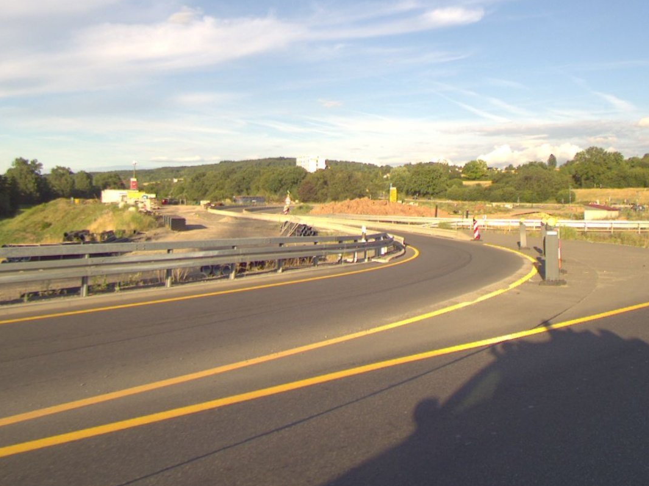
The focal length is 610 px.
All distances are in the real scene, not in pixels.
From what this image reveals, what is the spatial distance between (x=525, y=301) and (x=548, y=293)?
55.4 inches

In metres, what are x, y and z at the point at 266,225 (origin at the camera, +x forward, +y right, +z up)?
(55.45, -5.34, 1.59)

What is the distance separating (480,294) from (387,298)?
191 centimetres

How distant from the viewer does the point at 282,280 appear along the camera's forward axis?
45.7ft

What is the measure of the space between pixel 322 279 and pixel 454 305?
4.65 m

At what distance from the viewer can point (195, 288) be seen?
1199 centimetres

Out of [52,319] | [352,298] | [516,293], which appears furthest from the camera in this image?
[516,293]

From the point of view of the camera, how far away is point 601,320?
349 inches

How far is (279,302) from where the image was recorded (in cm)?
1041

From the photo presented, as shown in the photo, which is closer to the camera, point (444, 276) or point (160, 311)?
point (160, 311)

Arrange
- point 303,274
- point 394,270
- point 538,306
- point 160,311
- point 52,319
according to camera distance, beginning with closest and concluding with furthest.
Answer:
point 52,319
point 160,311
point 538,306
point 303,274
point 394,270

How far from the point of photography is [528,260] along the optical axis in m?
21.5

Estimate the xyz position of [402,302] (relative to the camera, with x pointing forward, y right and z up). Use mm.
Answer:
(10640, 1354, -984)

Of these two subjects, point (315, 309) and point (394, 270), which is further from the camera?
point (394, 270)

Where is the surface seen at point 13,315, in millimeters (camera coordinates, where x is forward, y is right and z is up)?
(8824, -4592, -1028)

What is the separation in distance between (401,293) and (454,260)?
32.8 ft

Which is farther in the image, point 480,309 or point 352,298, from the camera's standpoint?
point 352,298

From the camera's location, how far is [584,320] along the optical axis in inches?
354

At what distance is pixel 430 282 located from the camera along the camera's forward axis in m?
13.9

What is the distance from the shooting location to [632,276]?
15264 millimetres

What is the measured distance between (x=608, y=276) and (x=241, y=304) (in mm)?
10134

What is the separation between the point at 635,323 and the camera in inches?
341

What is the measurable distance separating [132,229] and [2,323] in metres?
40.7
